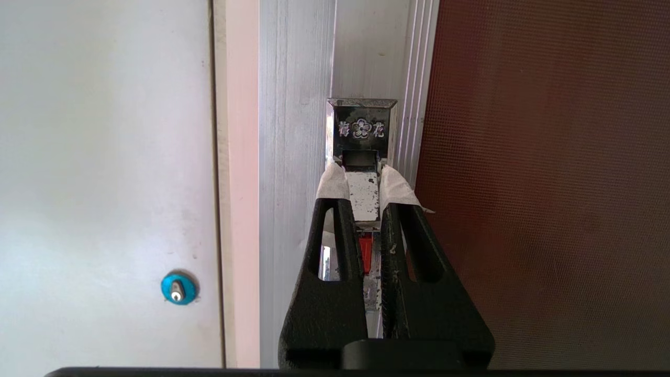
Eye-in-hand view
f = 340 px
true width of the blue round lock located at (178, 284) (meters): 0.034
